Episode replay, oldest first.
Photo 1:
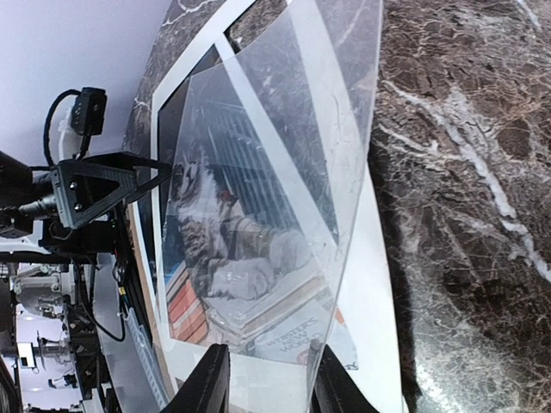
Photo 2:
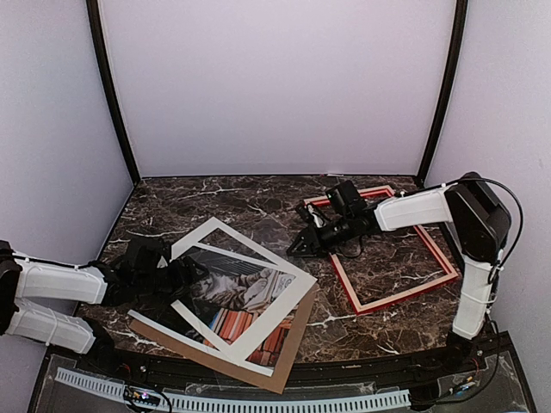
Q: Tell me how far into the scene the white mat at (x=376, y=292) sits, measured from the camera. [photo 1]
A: 13.5 cm
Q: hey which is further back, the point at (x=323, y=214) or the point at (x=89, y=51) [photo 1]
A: the point at (x=89, y=51)
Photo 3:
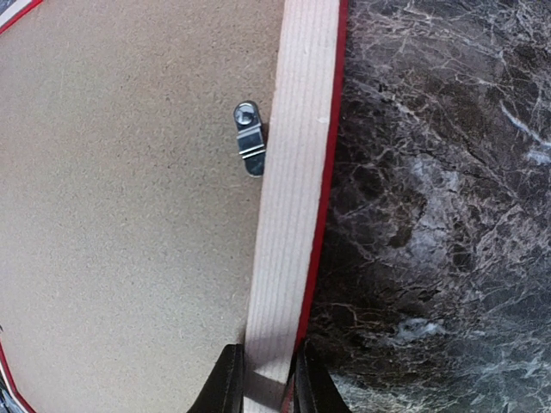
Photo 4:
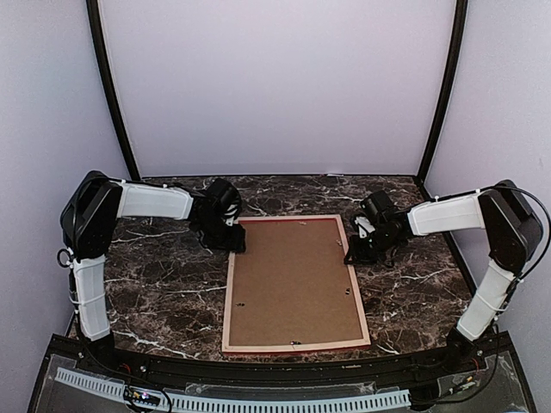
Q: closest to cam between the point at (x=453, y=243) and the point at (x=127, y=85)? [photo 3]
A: the point at (x=453, y=243)
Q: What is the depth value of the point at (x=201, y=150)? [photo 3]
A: 9.9 cm
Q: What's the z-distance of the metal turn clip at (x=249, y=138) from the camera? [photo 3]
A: 8.9 cm
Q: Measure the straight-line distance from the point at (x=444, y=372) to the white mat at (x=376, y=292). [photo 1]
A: 5.3 cm
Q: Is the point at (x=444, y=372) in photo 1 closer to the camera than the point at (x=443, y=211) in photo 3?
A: no
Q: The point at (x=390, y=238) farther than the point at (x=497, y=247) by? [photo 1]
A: 4.0 cm
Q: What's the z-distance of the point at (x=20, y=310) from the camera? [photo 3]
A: 16.4 cm
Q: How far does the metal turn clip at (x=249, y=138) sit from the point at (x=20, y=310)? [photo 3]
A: 22.7 cm
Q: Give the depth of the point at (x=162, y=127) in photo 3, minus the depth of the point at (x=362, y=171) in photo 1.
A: -4.4 cm
